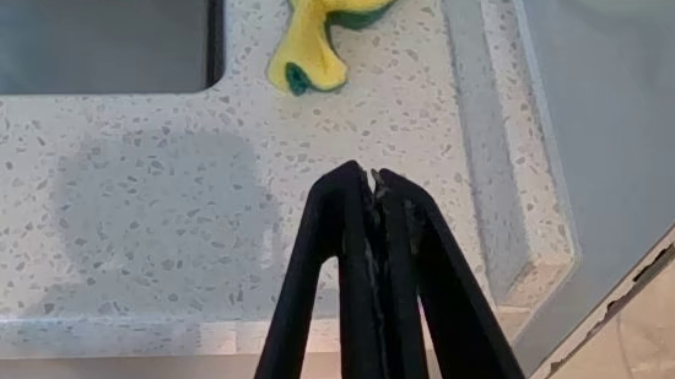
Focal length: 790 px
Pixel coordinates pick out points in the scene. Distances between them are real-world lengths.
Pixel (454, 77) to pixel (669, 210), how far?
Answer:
Approximately 139 mm.
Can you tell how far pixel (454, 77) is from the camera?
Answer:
Approximately 335 mm.
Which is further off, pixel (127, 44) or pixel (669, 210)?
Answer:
Pixel (127, 44).
